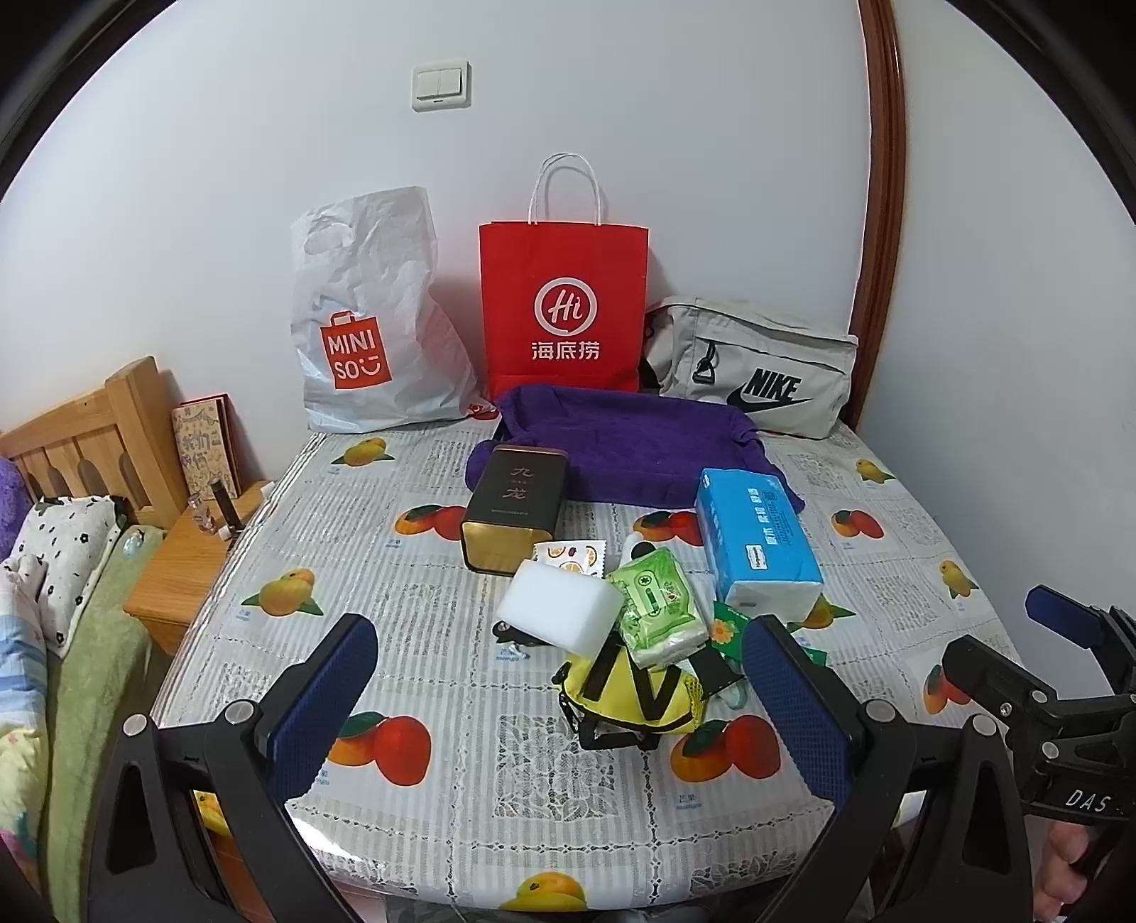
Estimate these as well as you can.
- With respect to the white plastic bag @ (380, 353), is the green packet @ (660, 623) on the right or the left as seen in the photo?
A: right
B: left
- A
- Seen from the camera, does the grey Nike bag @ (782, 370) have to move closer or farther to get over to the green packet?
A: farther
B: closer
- B
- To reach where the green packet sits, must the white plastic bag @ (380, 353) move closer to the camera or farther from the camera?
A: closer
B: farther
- A
